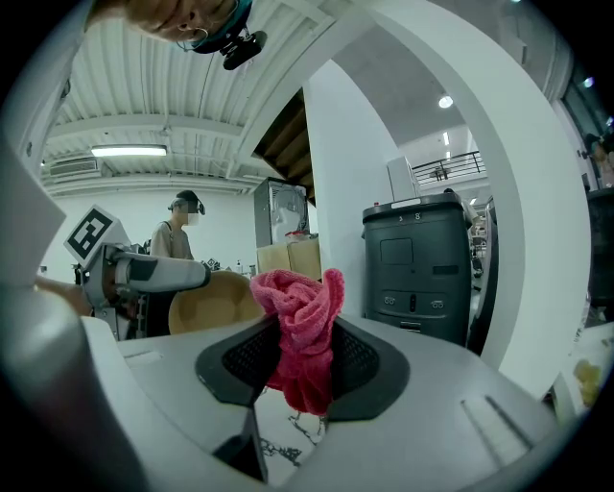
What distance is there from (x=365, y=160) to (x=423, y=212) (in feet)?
3.219

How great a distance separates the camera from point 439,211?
491mm

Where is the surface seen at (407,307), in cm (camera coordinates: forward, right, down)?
(58.9, 49.2, 30.9)

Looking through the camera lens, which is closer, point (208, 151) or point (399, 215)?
point (399, 215)

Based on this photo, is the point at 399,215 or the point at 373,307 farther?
the point at 373,307

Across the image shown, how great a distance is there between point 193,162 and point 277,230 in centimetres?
235.7

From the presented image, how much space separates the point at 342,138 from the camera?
3.412ft

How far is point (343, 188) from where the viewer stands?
96.7cm

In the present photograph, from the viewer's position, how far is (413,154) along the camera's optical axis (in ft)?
12.464

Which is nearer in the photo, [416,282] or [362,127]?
[416,282]

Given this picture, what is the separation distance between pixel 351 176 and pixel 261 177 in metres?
2.327

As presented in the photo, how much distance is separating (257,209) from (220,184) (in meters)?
1.706

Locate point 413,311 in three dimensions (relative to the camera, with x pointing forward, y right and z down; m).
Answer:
(0.568, 0.514, 0.324)

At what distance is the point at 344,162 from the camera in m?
1.013

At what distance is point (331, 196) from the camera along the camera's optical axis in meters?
0.876

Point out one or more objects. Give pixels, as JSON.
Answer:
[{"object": "bowl", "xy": [213, 302]}, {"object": "crumpled wad", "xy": [299, 327]}]

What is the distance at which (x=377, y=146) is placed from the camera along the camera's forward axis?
1.566 metres

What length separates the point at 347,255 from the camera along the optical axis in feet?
3.100
